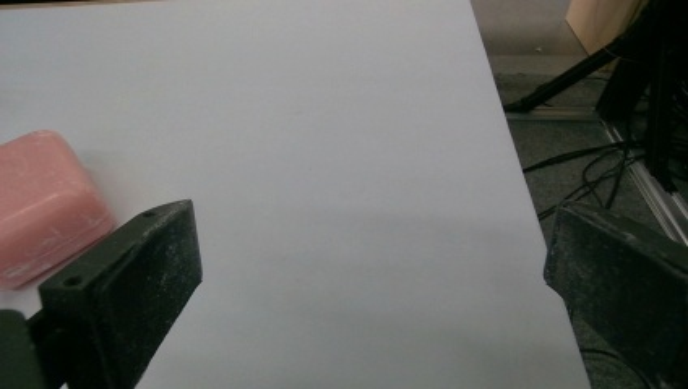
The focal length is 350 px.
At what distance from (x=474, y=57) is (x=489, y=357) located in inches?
8.61

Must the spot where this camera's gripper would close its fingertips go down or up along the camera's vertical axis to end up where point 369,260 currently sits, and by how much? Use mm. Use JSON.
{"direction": "down", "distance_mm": 23}

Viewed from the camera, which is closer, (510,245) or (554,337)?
(554,337)

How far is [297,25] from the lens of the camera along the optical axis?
348mm

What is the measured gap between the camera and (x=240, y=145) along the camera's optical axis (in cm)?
22.3

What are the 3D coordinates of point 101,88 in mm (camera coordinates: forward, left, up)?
(300, 207, 91)

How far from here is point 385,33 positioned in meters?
0.310

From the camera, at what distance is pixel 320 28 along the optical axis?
33.5cm

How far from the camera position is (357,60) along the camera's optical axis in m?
0.282

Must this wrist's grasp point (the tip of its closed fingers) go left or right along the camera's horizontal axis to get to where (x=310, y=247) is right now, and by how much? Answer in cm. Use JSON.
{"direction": "left", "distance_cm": 2.4}

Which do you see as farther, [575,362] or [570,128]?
[570,128]

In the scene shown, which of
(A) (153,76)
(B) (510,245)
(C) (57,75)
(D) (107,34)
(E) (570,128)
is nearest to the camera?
(B) (510,245)

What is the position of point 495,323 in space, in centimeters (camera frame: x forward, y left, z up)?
(13.7, -6.0, -5.1)

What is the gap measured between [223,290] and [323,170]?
0.083 meters

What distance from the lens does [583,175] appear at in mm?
979

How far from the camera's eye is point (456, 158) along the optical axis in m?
0.198

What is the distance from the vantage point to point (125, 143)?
0.780 ft

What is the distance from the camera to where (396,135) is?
214 millimetres

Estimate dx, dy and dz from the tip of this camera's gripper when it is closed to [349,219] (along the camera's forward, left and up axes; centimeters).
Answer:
(6.3, 0.6, -0.6)

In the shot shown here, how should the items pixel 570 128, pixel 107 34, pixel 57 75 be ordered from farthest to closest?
pixel 570 128, pixel 107 34, pixel 57 75

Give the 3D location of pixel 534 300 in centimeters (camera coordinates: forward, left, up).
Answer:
(14.2, -7.7, -4.3)

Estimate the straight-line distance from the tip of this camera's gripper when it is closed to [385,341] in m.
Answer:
0.056

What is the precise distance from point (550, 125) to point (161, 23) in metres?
1.131

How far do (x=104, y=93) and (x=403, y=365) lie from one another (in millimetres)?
312

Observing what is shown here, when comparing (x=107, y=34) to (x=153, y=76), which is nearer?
(x=153, y=76)

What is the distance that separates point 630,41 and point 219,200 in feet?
3.232

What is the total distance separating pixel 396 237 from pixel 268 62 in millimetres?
208
